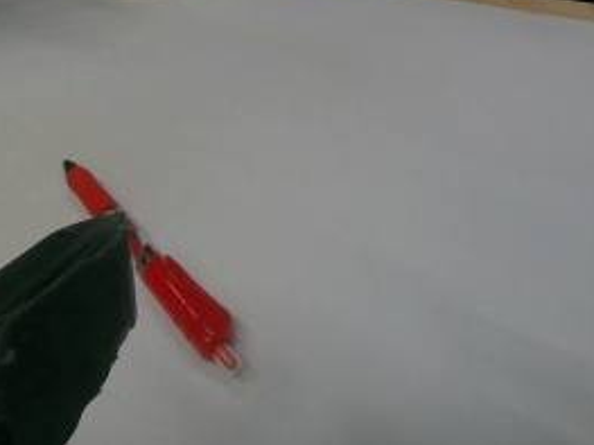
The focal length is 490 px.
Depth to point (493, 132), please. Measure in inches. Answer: 9.8 in
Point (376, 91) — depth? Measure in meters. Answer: 0.286 m
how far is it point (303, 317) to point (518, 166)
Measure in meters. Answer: 0.130 m
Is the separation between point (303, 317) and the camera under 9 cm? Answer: no
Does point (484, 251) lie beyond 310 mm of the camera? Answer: no
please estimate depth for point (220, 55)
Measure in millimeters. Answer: 334 mm
